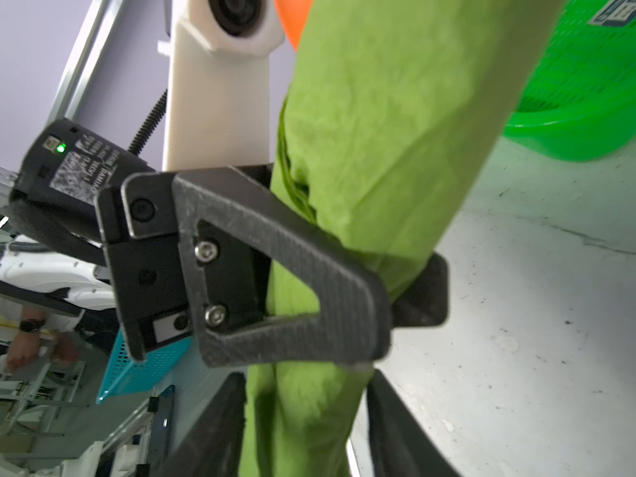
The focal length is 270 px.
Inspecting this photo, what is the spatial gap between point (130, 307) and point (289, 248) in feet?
0.26

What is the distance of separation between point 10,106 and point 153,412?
0.62 meters

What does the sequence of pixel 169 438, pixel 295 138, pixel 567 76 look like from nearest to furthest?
pixel 295 138
pixel 567 76
pixel 169 438

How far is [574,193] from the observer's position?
0.24m

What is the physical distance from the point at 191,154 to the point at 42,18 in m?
0.49

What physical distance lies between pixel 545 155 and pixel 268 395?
0.31 metres

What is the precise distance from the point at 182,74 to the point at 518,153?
1.045 feet

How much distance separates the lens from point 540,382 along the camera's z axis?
0.684ft

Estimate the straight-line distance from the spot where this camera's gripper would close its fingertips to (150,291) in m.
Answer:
0.07

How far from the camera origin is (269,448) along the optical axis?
3.56 inches

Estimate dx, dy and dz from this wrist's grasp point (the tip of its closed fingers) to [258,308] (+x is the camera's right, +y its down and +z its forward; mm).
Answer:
(-16, -24, 3)

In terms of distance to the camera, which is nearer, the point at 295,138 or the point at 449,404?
the point at 295,138

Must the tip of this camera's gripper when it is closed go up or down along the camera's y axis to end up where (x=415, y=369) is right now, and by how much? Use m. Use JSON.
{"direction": "down", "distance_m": 0.071}

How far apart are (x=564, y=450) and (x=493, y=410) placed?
0.04 m

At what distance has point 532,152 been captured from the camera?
27.4cm

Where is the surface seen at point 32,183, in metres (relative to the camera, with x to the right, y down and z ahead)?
(-0.147, -0.026, 0.128)

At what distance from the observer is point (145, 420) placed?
614 millimetres

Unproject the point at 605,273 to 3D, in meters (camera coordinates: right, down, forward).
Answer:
(0.208, 0.023, 0.207)

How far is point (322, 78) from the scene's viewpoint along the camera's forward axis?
0.06 meters

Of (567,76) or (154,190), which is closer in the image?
(154,190)

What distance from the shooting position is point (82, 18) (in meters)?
0.36

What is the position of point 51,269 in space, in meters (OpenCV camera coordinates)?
(-0.290, 0.032, 0.273)

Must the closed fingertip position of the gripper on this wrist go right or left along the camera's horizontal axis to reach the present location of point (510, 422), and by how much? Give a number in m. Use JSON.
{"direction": "right", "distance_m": 0.149}

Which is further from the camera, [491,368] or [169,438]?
[169,438]

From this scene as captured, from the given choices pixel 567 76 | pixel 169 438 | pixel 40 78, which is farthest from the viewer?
pixel 169 438

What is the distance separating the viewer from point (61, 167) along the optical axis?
132 millimetres

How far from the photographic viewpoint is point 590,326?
7.95 inches
